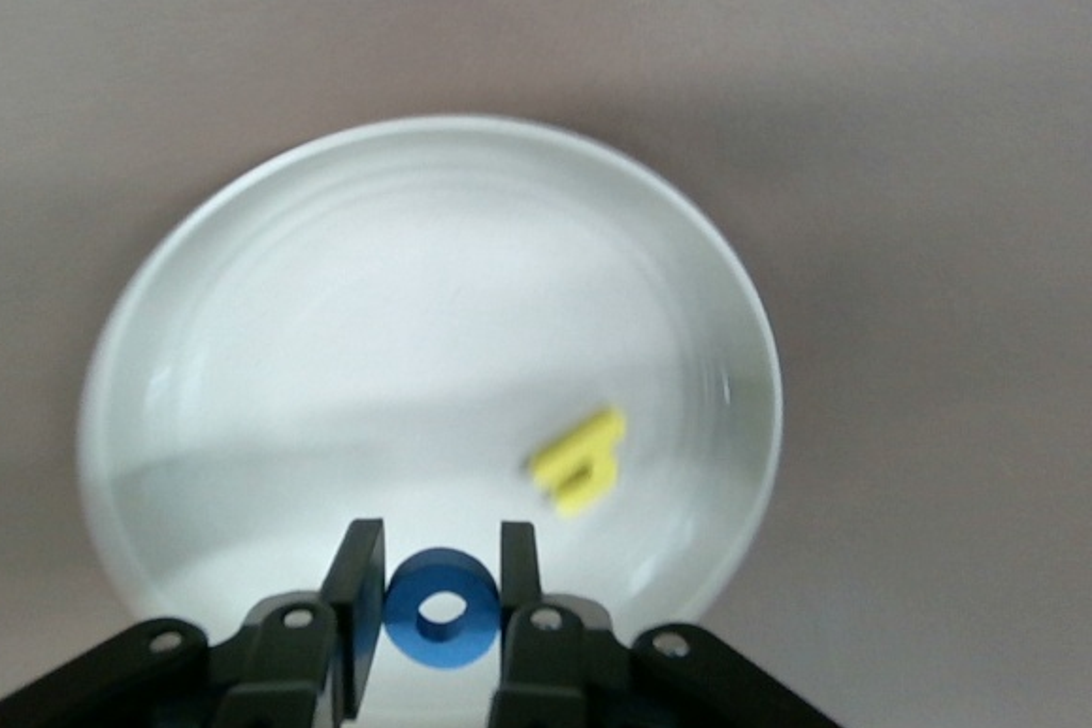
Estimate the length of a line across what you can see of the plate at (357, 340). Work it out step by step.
True span: about 19.5 cm
Edges: (86, 382), (777, 375)
Apparent span = sqrt((777 - 86)^2 + (382 - 375)^2) = 691 px
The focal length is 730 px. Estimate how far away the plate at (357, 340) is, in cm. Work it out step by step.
Distance = focal length * true span / apparent span = 730 * 19.5 / 691 = 20.6 cm
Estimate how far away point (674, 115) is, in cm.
21.0
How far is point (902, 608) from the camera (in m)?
0.28
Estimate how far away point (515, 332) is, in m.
0.22
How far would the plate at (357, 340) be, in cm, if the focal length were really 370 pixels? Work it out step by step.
Distance = focal length * true span / apparent span = 370 * 19.5 / 691 = 10.4 cm
